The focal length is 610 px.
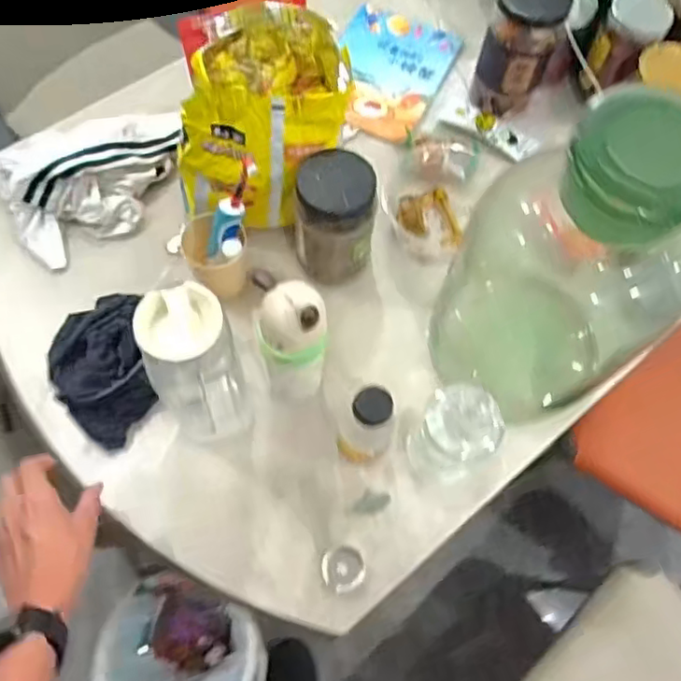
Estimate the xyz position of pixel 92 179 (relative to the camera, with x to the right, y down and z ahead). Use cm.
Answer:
(-32.0, -20.8, 79.8)

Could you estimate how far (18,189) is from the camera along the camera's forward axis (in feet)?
2.625

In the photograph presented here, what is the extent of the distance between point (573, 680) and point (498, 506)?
0.549m

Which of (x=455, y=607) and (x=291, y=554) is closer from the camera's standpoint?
(x=291, y=554)

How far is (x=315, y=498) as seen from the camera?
714 millimetres

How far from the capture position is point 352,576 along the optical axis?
668 mm

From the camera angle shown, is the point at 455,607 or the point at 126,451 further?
the point at 455,607

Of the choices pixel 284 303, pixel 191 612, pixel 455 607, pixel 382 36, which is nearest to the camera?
pixel 284 303

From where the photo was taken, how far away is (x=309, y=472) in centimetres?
72.6

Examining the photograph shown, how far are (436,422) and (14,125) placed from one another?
119.9cm

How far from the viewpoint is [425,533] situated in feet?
2.267

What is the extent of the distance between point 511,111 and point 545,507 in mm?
939

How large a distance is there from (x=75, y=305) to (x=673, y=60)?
863 mm

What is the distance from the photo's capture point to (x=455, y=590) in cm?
135.6

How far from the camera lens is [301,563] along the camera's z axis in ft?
2.234

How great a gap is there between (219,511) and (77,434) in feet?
0.620

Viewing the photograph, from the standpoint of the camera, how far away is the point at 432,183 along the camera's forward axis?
0.874 meters

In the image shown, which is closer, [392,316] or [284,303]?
[284,303]

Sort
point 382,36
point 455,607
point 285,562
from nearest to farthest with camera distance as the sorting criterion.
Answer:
point 285,562, point 382,36, point 455,607

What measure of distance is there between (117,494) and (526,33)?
0.786 metres

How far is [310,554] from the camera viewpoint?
2.248ft

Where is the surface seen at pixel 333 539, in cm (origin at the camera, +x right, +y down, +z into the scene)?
(-0.8, 22.5, 69.5)

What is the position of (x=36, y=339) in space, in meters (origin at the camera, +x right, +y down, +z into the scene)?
(-0.381, -0.001, 0.774)
